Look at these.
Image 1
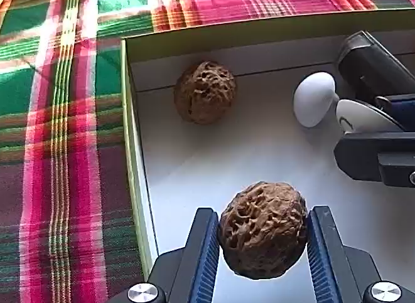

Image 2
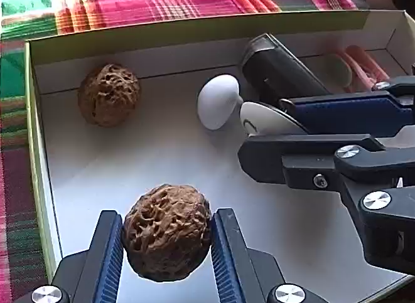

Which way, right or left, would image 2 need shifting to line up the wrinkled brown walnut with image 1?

Right

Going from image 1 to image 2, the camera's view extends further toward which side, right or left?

Right

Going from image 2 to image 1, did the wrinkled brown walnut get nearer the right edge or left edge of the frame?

Right edge

